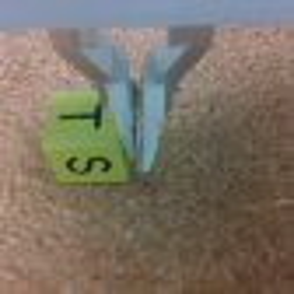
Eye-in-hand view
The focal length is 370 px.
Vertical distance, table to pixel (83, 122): 38 mm
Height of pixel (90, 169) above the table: 17 mm
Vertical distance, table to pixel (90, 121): 38 mm
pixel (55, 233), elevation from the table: 0 mm
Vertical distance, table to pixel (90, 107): 39 mm
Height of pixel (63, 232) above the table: 0 mm
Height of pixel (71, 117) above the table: 38 mm
